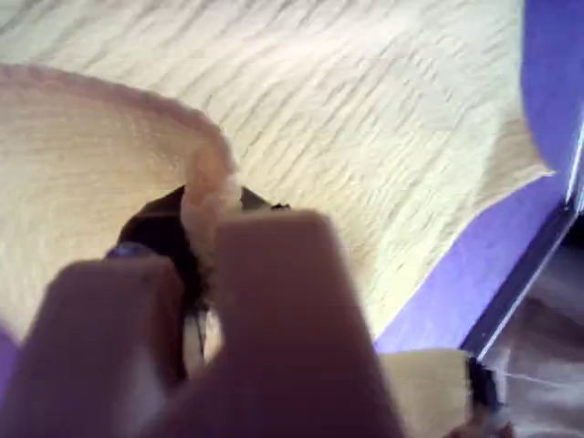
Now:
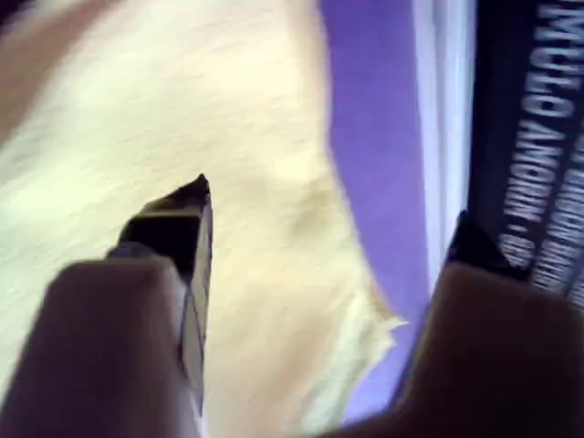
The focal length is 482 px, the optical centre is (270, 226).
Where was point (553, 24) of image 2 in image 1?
out of view
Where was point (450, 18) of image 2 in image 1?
out of view
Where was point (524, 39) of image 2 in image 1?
out of view
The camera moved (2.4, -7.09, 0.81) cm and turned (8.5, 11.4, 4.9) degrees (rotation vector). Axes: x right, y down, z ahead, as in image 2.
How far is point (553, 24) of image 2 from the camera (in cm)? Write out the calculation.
In image 1: out of view, so can't triangulate
Estimated depth ≈ 31.2 cm
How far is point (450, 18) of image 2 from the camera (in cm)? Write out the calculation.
In image 1: out of view, so can't triangulate
Estimated depth ≈ 27.7 cm
